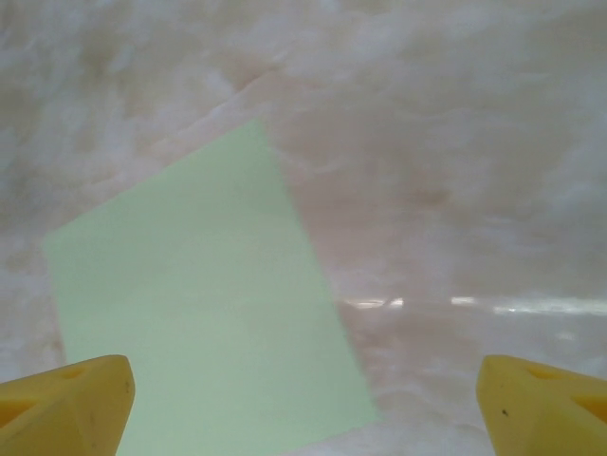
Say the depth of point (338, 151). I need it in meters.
roughly 0.214 m
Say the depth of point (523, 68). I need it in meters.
roughly 0.194 m
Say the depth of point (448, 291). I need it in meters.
roughly 0.191 m
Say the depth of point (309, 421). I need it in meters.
roughly 0.200 m
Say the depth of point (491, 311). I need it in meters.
roughly 0.184 m
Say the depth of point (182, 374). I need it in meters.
roughly 0.223 m
